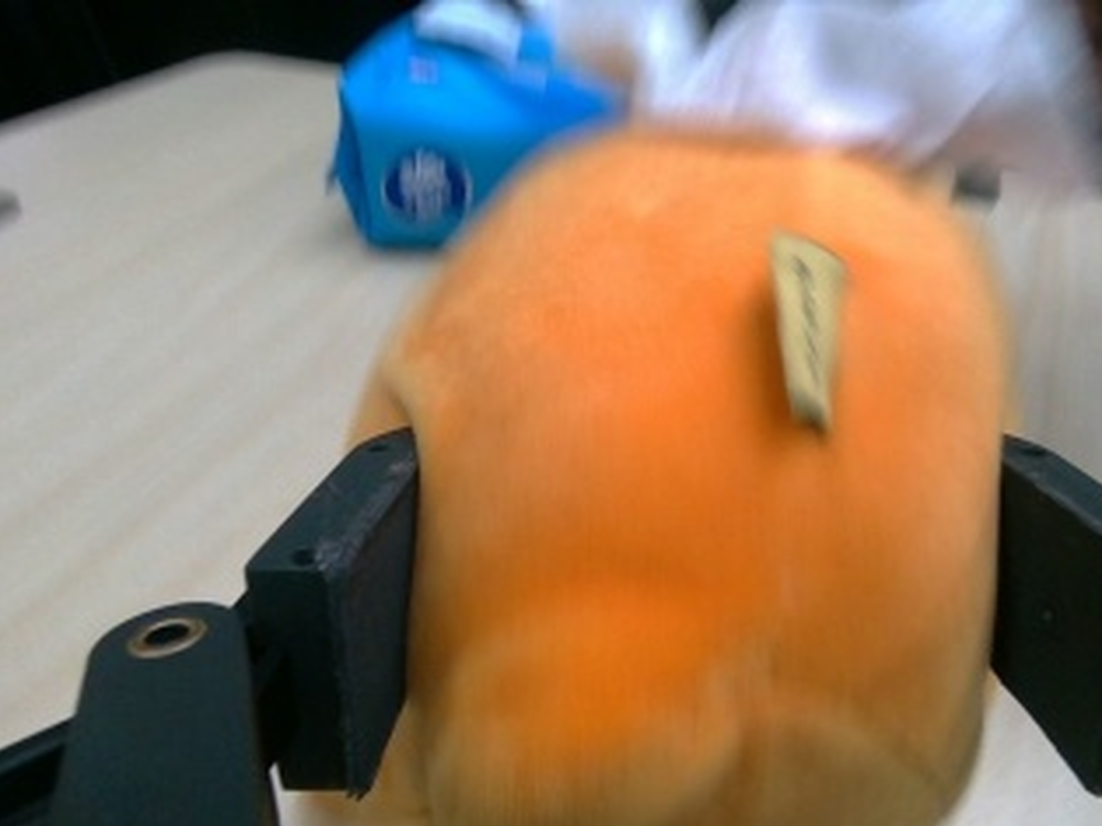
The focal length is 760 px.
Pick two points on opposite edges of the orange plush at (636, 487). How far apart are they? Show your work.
Actual size: about 6.0 cm
Opposite edges: (423, 473), (995, 512)
Size in pixels = sqrt((995 - 423)^2 + (512 - 473)^2) = 573 px
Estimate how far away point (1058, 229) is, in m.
0.35
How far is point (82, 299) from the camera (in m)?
0.30
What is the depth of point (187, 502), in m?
0.22
